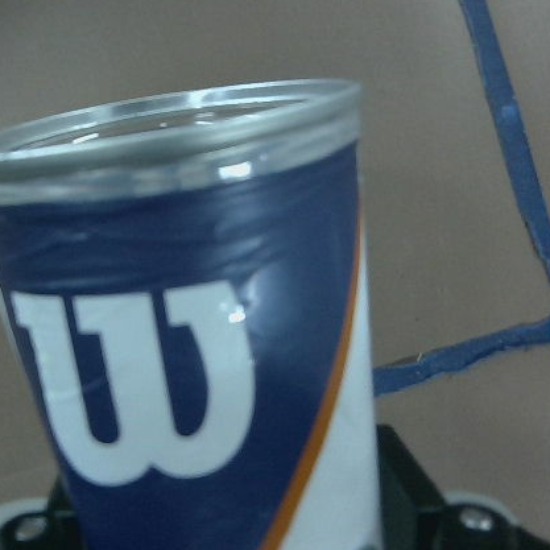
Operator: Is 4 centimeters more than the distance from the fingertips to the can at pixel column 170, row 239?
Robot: No
